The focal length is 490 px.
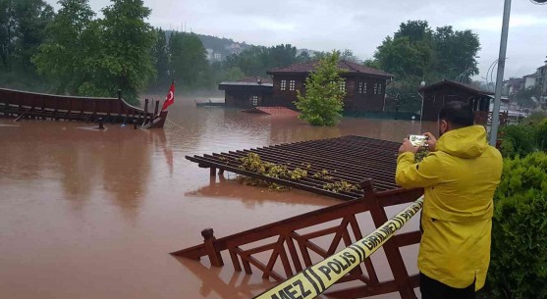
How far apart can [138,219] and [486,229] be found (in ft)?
20.9

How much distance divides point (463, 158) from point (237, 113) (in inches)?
1474

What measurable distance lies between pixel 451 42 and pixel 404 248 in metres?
65.5

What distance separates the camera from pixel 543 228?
368 cm

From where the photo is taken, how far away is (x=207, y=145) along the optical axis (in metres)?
19.0

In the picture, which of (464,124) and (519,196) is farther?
(519,196)

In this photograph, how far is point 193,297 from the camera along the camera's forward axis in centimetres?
531

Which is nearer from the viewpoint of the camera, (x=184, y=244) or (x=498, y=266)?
(x=498, y=266)

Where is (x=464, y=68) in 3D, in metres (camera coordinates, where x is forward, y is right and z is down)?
(68.30, 26.36, -11.28)

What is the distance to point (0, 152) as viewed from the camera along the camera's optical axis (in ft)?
47.5

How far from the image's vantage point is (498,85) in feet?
25.9

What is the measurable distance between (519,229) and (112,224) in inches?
237

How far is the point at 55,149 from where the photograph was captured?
15.7 m

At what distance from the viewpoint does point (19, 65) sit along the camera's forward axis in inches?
1828

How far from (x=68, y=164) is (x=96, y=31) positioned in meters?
24.9

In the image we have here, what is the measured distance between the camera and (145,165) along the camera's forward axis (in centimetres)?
1371

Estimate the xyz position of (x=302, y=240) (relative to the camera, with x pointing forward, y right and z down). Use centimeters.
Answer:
(497, 30, 93)

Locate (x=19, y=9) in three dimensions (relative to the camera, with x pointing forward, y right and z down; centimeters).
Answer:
(4550, -2402, -1326)

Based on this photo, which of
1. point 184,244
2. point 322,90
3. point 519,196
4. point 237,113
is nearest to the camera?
point 519,196

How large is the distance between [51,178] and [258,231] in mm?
7845

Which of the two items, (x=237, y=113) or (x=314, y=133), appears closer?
(x=314, y=133)

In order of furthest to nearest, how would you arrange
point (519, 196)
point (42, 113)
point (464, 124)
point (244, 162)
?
1. point (42, 113)
2. point (244, 162)
3. point (519, 196)
4. point (464, 124)

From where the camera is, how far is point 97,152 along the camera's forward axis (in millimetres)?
15476
